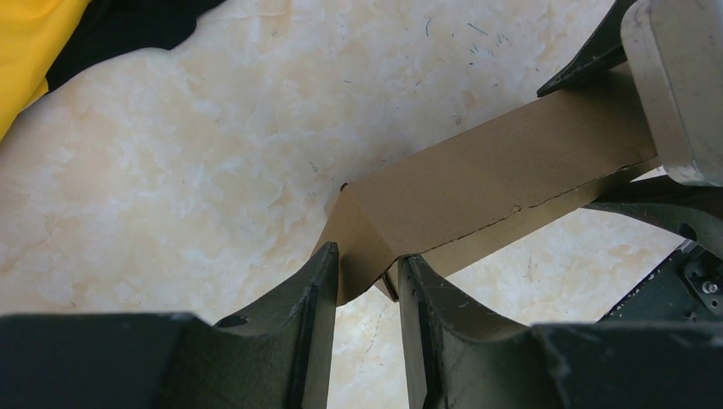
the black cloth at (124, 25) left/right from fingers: left: 8in
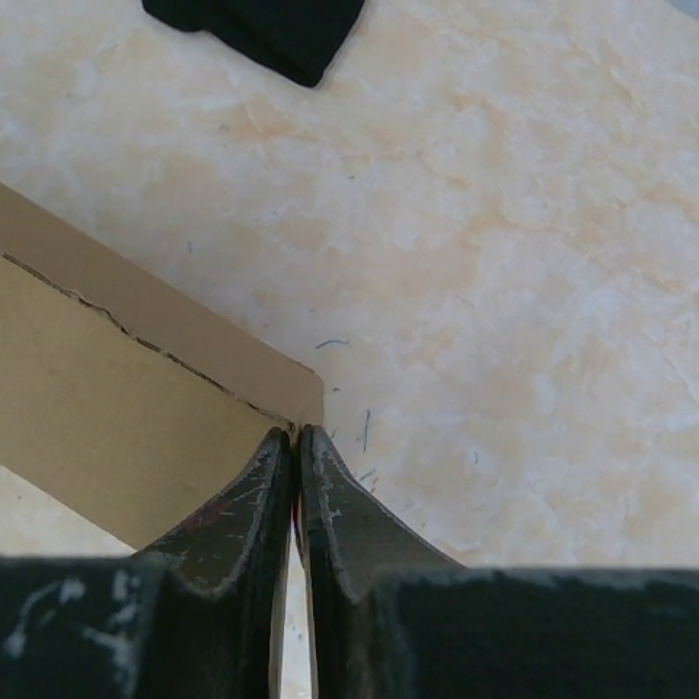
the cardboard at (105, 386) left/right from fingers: left: 2in
